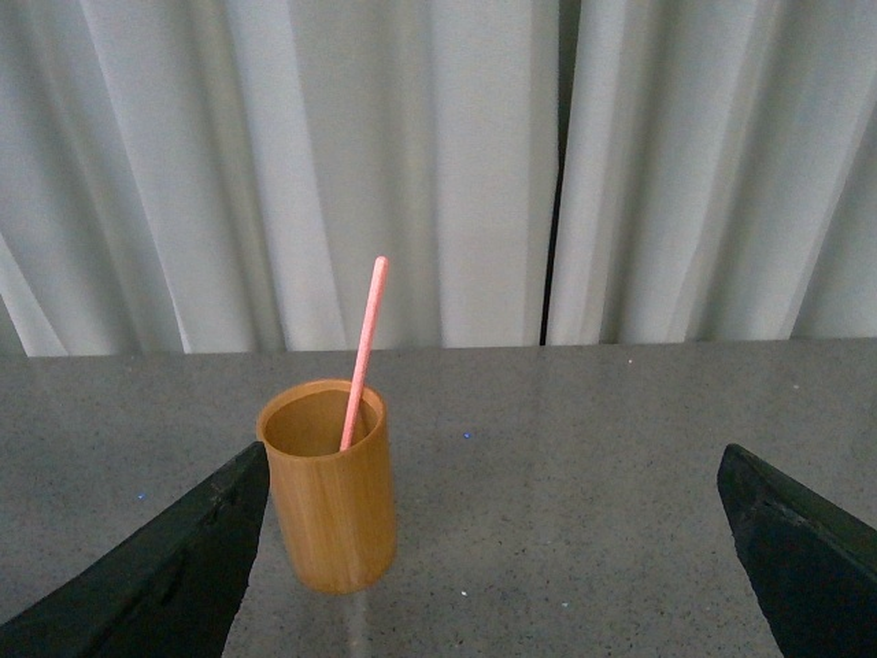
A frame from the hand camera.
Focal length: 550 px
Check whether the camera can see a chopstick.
Yes
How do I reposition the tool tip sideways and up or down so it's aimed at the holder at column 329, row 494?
Go 73 mm left and 172 mm down.
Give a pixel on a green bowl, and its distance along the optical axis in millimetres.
There isn't a green bowl in this view.
